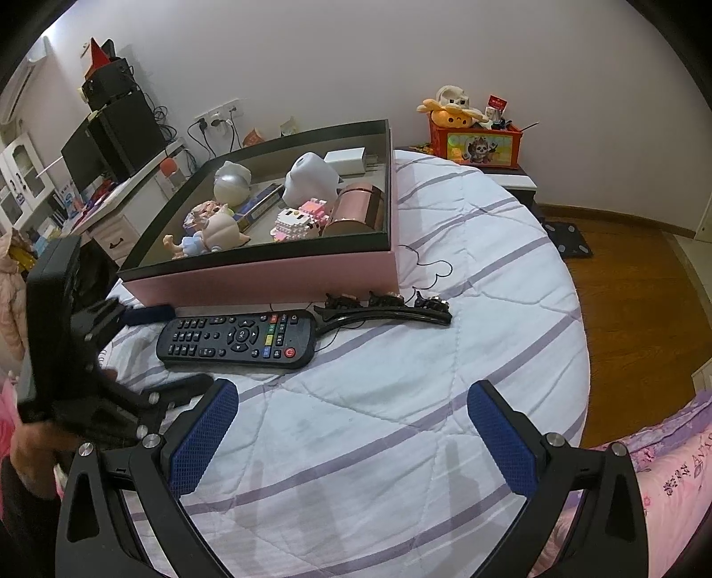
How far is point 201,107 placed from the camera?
2.809 ft

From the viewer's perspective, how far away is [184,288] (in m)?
0.210

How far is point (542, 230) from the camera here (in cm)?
20.6

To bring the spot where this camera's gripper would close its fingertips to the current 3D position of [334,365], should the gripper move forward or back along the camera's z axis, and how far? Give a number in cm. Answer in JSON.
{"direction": "forward", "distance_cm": 4.1}

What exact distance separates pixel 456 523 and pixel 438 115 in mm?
973

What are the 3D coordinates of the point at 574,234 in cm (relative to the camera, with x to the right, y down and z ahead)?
(116.9, -37.0, 104.6)

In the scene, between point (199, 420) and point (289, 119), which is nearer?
point (199, 420)

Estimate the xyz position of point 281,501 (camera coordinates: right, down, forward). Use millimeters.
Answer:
(-39, 111, 122)

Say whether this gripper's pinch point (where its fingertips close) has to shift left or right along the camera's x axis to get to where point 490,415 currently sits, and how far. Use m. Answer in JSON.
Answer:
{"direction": "right", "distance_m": 0.050}

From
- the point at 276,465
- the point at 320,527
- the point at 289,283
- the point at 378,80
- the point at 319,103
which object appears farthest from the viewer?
the point at 319,103

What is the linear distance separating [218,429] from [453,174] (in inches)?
12.34

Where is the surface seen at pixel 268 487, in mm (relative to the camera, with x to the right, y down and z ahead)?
(-48, 106, 128)

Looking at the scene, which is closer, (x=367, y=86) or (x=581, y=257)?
(x=367, y=86)

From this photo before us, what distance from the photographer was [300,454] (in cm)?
13.9

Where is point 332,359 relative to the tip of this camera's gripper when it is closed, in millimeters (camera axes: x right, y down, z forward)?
(-13, -1, 44)

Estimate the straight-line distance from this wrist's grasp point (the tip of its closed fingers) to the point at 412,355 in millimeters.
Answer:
50

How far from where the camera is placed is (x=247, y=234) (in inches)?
10.82

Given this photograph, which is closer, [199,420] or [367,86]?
[199,420]

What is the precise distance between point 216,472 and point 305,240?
160mm

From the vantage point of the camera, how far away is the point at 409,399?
0.482 feet

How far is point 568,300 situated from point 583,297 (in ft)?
3.561

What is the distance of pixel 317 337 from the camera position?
185mm

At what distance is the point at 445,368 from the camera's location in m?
0.152

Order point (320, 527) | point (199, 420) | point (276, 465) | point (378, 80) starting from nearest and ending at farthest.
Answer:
point (199, 420) < point (320, 527) < point (276, 465) < point (378, 80)

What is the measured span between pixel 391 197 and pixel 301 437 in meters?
0.173

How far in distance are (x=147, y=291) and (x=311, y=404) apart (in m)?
0.207

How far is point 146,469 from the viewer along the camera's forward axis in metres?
0.050
